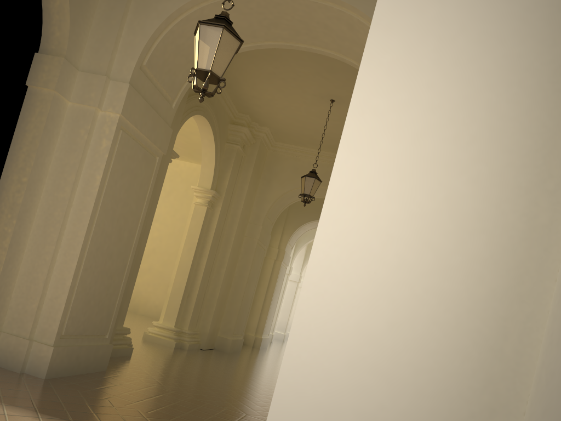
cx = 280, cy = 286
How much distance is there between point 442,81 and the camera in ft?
3.78

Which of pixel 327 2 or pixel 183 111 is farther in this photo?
pixel 183 111

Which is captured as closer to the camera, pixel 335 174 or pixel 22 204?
pixel 335 174

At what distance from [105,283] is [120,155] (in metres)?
1.83

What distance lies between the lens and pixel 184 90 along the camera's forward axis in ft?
25.2

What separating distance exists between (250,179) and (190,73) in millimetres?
9586

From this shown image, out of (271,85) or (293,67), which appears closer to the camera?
(293,67)

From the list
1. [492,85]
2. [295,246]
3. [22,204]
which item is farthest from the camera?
[295,246]

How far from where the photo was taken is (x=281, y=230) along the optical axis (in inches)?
753

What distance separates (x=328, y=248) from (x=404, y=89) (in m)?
0.43

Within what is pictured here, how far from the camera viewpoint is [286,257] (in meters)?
19.6

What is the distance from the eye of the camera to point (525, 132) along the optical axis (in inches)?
43.7

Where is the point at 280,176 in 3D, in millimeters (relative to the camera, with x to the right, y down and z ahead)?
(8, -3408, 14760)

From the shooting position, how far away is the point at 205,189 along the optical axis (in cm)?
1268

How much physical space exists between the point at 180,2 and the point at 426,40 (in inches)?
248

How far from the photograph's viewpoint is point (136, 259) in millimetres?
9295

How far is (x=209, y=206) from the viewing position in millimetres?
12838

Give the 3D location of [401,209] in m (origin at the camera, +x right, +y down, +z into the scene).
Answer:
(0.29, -0.19, 1.14)

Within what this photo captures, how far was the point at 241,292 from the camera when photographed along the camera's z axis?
14.6 m

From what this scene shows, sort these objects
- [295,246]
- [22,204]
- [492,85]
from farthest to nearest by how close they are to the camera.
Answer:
[295,246], [22,204], [492,85]

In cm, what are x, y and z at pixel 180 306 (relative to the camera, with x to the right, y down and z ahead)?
(-265, 52, 1272)

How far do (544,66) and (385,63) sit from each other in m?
0.36

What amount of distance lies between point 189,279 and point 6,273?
6.86 m
